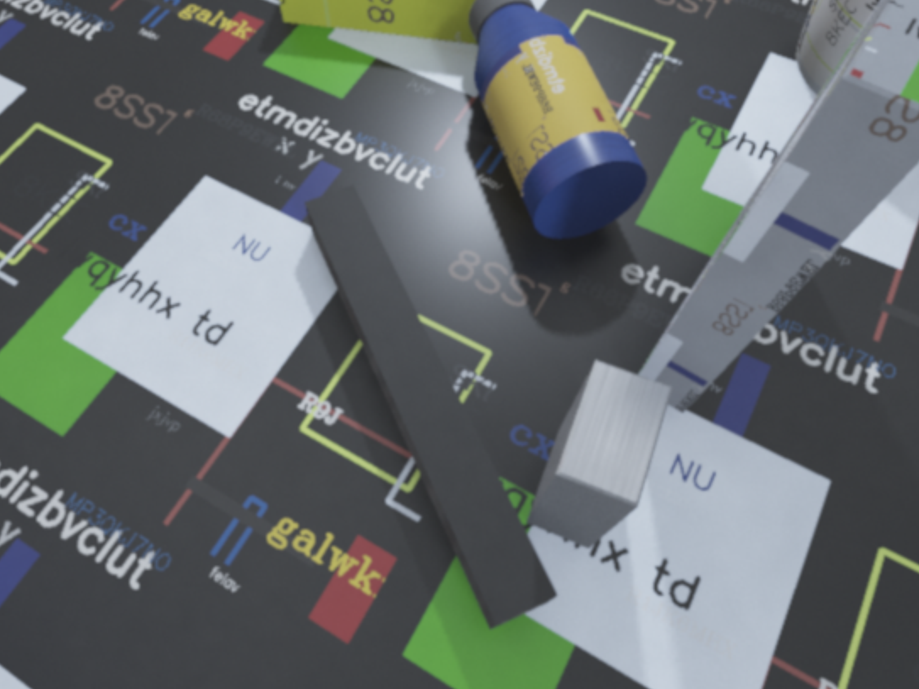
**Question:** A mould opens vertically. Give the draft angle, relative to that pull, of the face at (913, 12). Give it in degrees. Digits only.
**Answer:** 90

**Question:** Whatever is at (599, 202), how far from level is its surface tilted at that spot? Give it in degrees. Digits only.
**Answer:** 90

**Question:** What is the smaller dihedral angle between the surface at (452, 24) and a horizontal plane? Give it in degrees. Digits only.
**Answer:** 90

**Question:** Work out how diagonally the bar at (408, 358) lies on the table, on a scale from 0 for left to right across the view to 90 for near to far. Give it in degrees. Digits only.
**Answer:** 65

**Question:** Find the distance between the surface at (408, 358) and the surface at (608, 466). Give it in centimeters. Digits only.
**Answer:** 8.7

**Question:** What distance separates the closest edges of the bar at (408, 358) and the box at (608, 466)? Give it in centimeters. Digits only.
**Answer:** 0.6

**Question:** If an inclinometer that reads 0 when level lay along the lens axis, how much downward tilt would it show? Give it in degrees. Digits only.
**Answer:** 64

